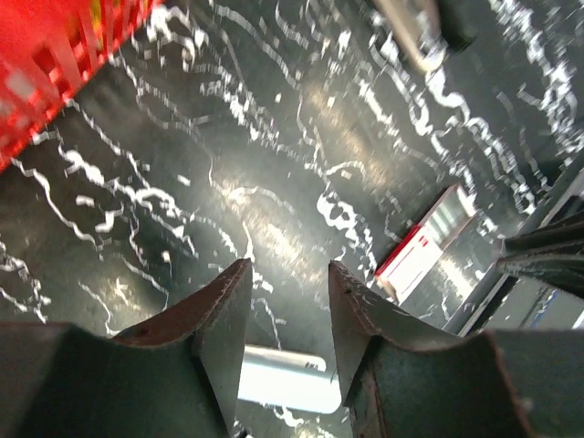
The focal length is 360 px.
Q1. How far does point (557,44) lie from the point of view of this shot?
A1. 41.0cm

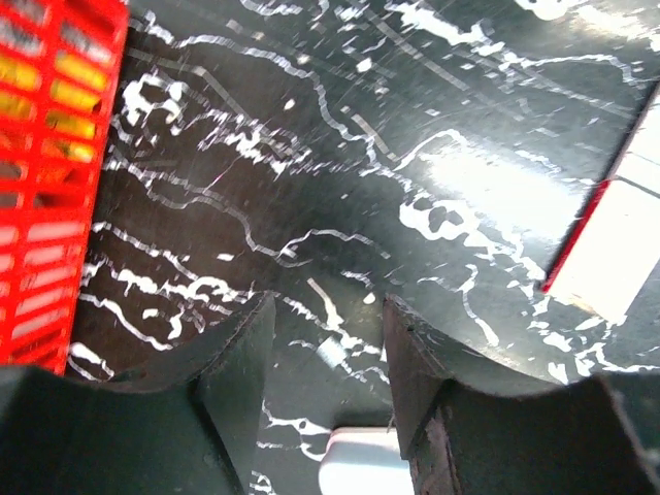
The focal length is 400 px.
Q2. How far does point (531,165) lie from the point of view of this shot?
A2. 22.1cm

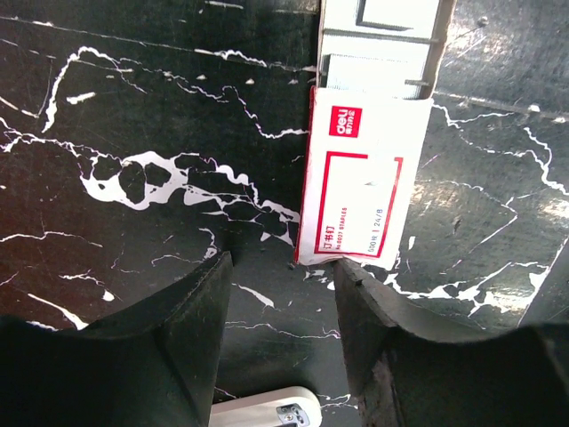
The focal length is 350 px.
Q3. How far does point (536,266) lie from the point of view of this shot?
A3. 15.0cm

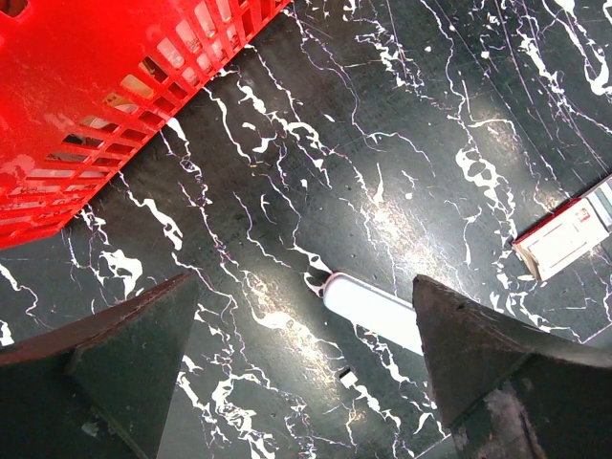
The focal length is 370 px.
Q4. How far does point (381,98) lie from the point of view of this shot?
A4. 31.8cm

